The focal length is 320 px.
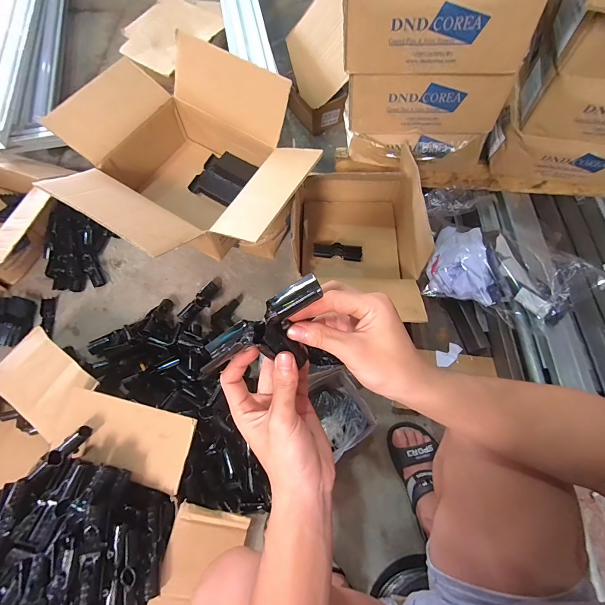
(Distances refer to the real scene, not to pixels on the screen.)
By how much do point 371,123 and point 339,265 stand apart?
34.1 centimetres

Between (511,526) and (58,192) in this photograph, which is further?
(58,192)

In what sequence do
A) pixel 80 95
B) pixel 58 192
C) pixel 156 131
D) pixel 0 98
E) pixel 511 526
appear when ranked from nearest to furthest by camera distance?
pixel 511 526
pixel 58 192
pixel 80 95
pixel 156 131
pixel 0 98

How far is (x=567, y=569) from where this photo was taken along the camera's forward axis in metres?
0.365

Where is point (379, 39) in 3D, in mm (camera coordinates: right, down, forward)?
(135, -461, 565)

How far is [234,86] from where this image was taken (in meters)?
0.720

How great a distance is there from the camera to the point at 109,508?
53.0 cm

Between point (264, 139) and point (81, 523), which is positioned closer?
point (81, 523)

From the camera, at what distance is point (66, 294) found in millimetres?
889

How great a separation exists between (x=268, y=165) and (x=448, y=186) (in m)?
0.515

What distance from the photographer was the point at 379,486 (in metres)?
0.718

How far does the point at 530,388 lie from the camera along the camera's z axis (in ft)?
0.999

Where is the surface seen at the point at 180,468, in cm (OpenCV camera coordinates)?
(-22.7, 30.8, 60.0)

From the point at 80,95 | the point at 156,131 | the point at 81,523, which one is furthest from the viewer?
the point at 156,131

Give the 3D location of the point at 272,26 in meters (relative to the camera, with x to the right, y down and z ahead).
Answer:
(-0.126, -1.141, 1.334)

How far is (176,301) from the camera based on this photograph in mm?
895

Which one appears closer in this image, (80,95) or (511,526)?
(511,526)

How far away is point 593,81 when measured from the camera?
1.940 feet

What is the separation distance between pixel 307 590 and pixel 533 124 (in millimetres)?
899

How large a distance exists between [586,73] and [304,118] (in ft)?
2.471

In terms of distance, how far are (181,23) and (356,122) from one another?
2.902 ft

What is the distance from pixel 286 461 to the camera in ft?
0.892

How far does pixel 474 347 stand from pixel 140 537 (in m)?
0.796
